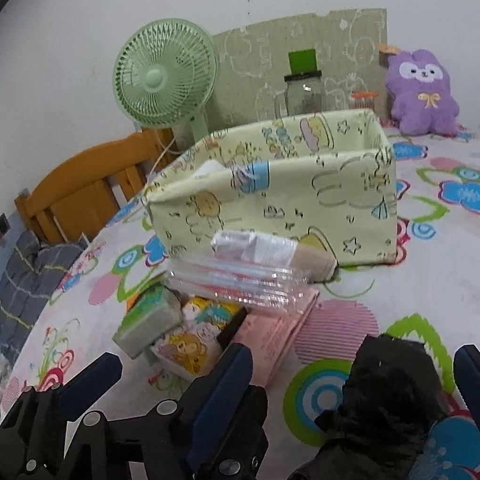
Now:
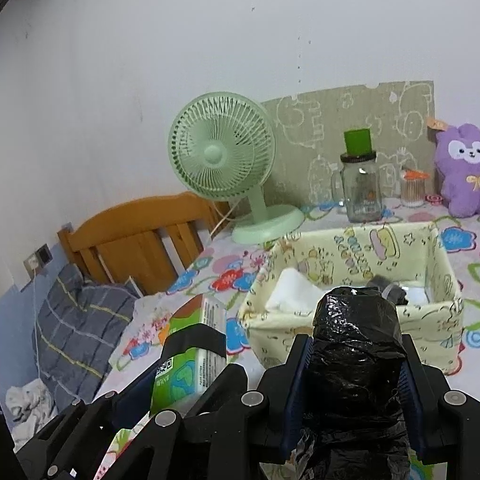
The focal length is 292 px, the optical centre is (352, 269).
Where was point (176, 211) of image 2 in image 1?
[124, 154]
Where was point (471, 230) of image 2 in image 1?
[422, 144]
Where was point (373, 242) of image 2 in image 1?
[304, 132]
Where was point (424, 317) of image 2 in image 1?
[343, 168]
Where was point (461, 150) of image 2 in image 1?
[413, 70]
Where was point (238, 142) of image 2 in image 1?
[178, 63]
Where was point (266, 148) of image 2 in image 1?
[206, 68]
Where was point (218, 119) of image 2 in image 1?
[160, 44]
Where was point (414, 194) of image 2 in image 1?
hidden
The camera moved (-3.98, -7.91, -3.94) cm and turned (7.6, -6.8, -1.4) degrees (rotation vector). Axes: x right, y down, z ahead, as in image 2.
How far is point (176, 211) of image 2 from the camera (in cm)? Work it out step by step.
In image 1: (124, 154)
Lens distortion: too large to triangulate
Depth by eye ≈ 72.4 cm
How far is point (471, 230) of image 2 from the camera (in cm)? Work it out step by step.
In image 1: (422, 144)
Lens distortion: too large to triangulate
Depth by eye ≈ 51.3 cm
